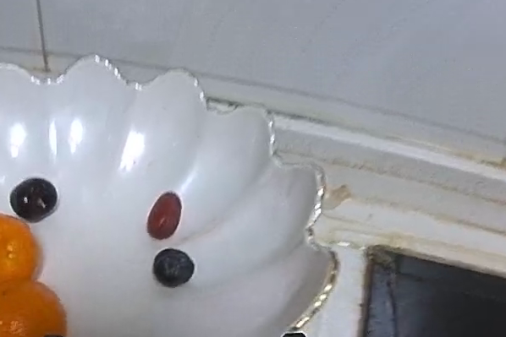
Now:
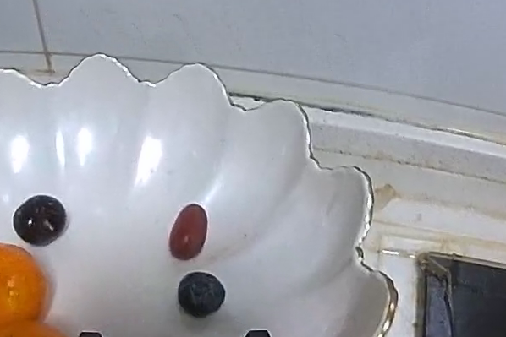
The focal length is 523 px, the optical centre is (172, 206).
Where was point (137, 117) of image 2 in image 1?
[124, 114]
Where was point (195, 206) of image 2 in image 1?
[172, 194]
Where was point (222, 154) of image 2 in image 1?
[197, 150]
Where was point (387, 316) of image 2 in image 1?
[329, 280]
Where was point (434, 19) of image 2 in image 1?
[390, 41]
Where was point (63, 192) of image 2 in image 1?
[55, 175]
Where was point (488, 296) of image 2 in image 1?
[430, 286]
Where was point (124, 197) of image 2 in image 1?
[109, 182]
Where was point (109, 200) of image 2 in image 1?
[96, 185]
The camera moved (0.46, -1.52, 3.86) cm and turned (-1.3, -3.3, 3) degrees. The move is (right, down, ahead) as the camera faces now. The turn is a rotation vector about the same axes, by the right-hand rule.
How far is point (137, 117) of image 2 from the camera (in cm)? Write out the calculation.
Same point in image 1: (124, 114)
Lens distortion: small
Corrected for the turn = (124, 114) rotated by (1.3, 3.3, -3) degrees = (149, 104)
Disparity in y = 104 - 117 = -13 px
Pixels from centre = 104 - 206 = -102 px
Depth = (focal length * move down - pixels from centre * move ahead) / disparity = (523 * (-1.52) - (-102) * 3.86) / (-13) = (-794.96 - (-393.72)) / (-13) = -401.24 / (-13) = 30.9 cm
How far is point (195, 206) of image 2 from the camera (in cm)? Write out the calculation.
Same point in image 1: (172, 194)
Lens distortion: small
Corrected for the turn = (172, 194) rotated by (1.3, 3.3, -3) degrees = (201, 181)
Disparity in y = 181 - 206 = -25 px
Pixels from centre = 181 - 206 = -25 px
Depth = (focal length * move down - pixels from centre * move ahead) / disparity = (523 * (-1.52) - (-25) * 3.86) / (-25) = (-794.96 - (-96.5)) / (-25) = -698.46 / (-25) = 27.9 cm
